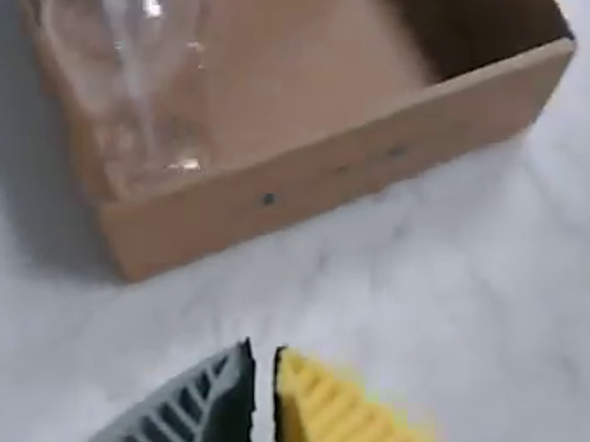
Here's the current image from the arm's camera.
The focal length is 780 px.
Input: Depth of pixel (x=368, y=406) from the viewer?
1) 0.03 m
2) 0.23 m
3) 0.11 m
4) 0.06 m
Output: 3
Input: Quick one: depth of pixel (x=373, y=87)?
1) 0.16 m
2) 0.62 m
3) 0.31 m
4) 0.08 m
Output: 3
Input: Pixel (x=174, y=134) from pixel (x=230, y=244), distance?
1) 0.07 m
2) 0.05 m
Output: 2
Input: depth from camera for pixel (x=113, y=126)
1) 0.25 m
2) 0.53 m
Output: 1
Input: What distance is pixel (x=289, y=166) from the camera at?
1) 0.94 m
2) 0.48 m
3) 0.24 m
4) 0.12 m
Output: 3
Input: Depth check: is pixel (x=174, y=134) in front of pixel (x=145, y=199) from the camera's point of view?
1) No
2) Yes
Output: 1
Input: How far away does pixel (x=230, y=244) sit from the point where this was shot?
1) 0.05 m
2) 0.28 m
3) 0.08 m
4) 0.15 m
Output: 2
